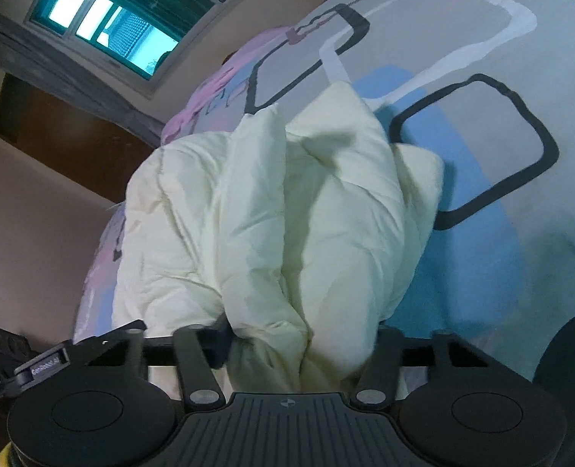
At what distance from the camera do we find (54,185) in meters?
1.987

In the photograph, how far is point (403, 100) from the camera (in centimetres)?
20.5

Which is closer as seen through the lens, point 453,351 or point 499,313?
point 453,351

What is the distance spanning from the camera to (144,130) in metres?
1.840

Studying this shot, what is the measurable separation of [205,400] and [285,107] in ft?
1.169

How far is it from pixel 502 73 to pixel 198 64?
2.004 metres

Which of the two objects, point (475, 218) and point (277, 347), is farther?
point (475, 218)

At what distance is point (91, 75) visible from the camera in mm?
1459

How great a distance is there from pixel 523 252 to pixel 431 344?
0.083m

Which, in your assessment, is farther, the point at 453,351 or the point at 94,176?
the point at 94,176

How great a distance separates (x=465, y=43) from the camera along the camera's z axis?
6.98 inches

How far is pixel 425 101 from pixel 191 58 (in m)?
1.963

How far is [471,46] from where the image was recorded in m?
0.172

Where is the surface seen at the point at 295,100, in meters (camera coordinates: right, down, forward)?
(0.010, -0.171, 0.336)

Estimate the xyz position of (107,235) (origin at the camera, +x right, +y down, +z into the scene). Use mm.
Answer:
(-661, -2, 894)

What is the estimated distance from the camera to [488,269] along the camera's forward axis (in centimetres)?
11.7

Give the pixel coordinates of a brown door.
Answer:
(60, 135)

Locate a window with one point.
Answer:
(110, 25)

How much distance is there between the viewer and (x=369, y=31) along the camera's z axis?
11.62 inches
